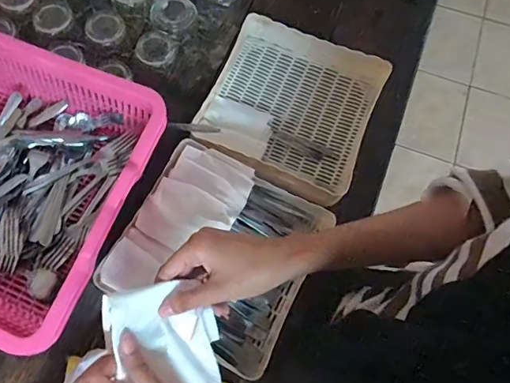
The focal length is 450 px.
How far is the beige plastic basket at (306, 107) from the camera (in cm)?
61.8
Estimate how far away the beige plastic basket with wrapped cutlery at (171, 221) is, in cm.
53.0
